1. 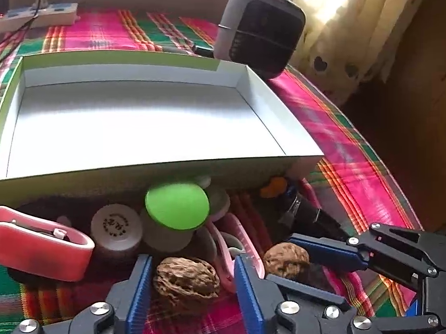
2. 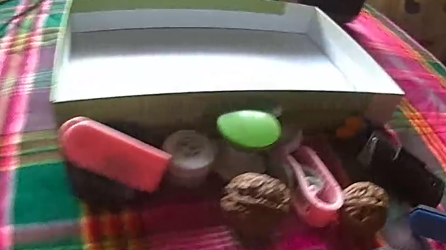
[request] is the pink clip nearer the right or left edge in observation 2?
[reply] right
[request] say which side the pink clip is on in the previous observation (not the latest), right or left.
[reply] left
